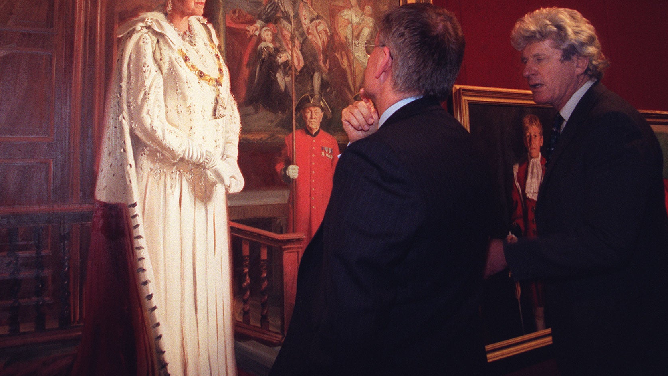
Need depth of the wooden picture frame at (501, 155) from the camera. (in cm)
186.6 centimeters
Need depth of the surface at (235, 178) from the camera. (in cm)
133.3 centimeters
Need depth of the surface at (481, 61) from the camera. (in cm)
192.8 centimeters
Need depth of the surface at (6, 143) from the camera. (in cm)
111.9 centimeters
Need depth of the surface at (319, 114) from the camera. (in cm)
148.1 centimeters
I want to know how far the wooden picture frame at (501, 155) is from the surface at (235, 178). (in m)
0.977 meters
